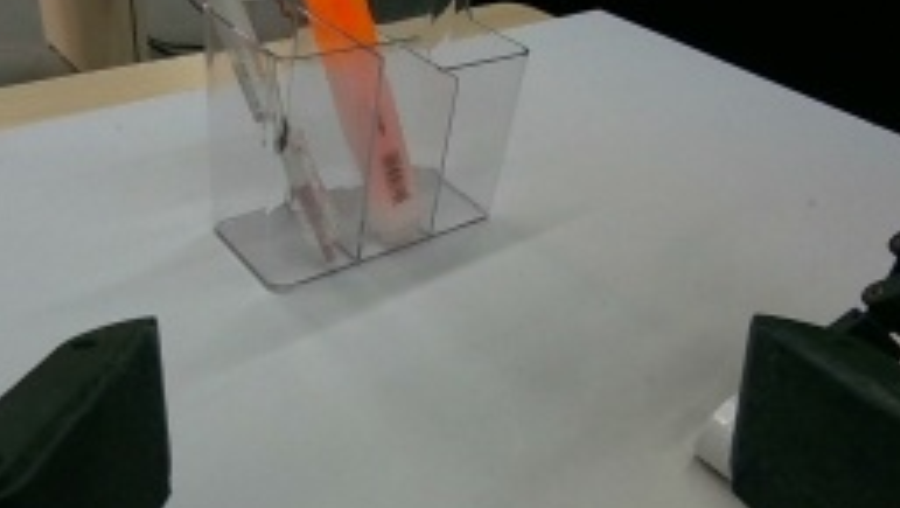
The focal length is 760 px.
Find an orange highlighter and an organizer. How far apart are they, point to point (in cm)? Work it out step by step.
Orange highlighter: pixel (344, 26), depth ≈ 31.6 cm
Organizer: pixel (421, 89), depth ≈ 29.7 cm
Difference in the image plane ≈ 4.5 cm
Depth difference = 31.6 − 29.7 = 1.9 cm
Total distance = √(difference in the image plane² + depth difference²) = √(4.5² + 1.9²) = 4.9 cm
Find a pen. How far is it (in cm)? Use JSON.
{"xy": [260, 89], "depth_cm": 27.7}
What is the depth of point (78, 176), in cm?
37.3
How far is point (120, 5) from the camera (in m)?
1.74
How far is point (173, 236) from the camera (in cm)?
34.3
